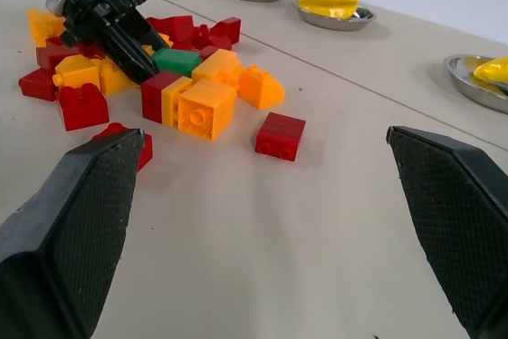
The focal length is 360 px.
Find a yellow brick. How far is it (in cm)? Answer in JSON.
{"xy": [206, 105], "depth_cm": 26.2}
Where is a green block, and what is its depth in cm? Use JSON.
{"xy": [178, 62], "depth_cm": 31.8}
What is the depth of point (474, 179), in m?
0.069
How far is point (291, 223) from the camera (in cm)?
21.3
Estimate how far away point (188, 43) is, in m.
0.407
